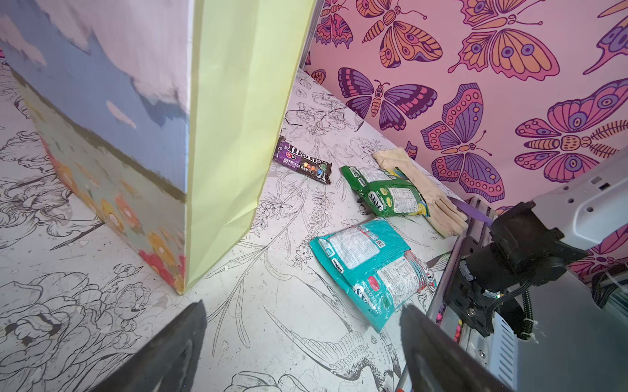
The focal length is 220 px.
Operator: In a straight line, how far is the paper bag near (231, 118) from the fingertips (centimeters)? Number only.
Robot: 10.9
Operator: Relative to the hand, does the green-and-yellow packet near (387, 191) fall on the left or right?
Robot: right
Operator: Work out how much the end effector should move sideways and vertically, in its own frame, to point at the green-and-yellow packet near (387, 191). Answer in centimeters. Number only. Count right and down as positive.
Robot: [15.8, 9.9]
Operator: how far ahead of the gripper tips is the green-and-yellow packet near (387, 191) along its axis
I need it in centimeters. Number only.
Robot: 31.0
